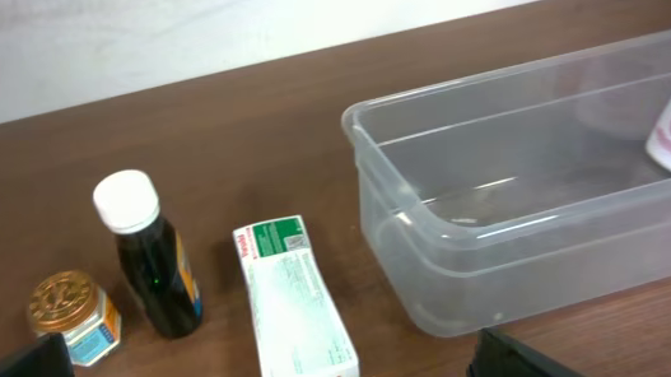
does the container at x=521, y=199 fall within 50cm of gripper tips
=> yes
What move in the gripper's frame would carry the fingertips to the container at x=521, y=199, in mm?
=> 195 right, 64 down and 224 forward
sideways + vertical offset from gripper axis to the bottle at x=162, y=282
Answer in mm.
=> 64 left and 70 down
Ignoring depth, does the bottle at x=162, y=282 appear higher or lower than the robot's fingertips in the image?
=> higher
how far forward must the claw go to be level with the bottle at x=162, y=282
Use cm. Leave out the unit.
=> 12.2
